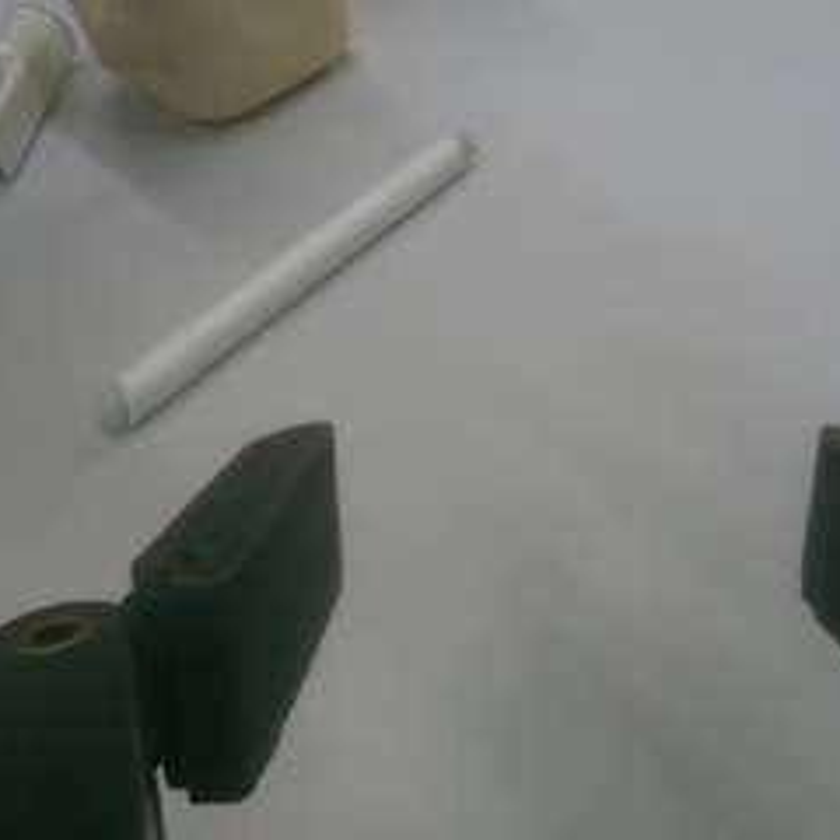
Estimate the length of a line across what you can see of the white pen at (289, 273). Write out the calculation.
Physical size ~ 14.6 cm
Edges: (102, 418), (468, 136)
Size in pixels = sqrt((468 - 102)**2 + (418 - 136)**2) = 462 px
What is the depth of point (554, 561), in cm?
17.2
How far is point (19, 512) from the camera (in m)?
0.190
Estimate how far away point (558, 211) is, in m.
0.245
